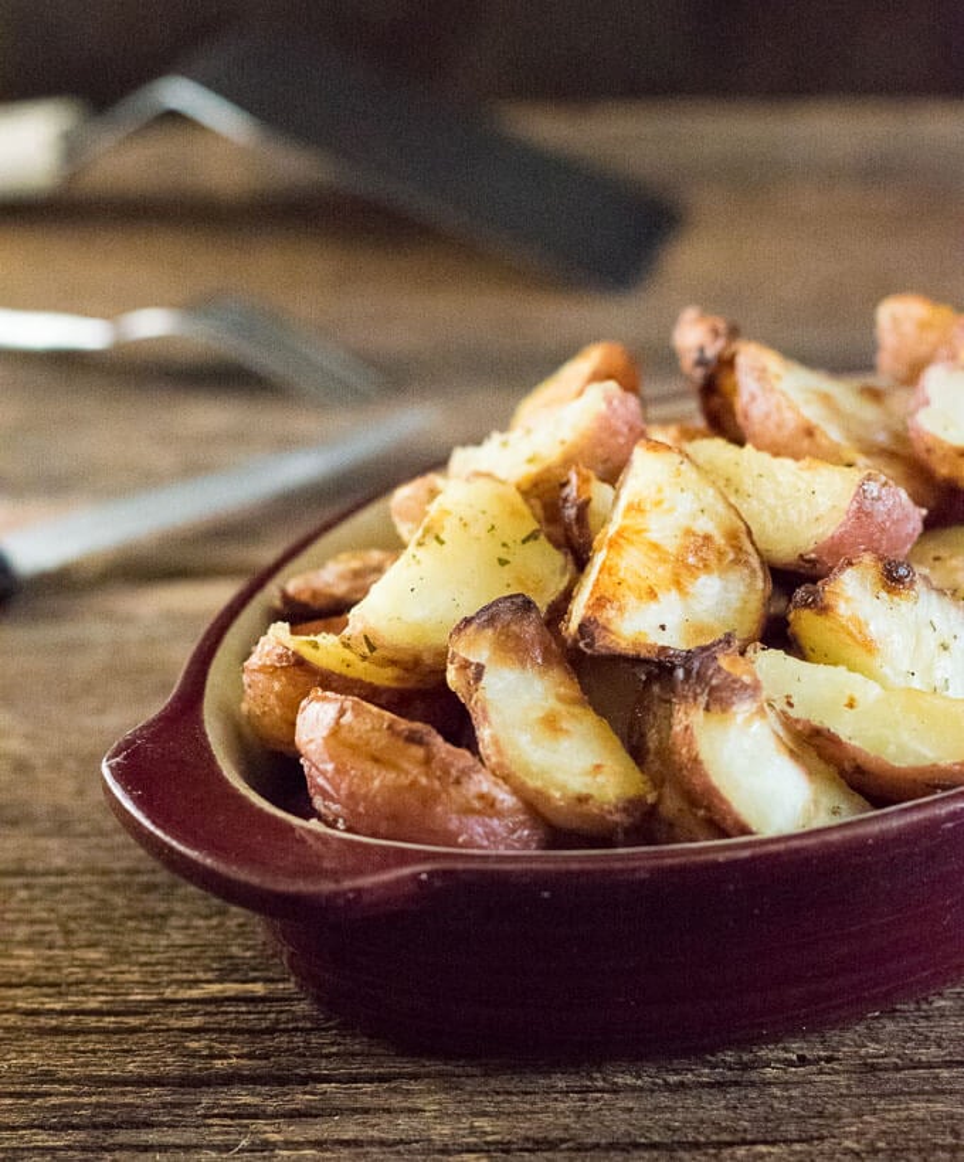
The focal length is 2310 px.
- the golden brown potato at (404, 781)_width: 22 millimetres
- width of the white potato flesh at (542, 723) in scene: 22 millimetres
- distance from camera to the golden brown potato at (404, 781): 424 millimetres
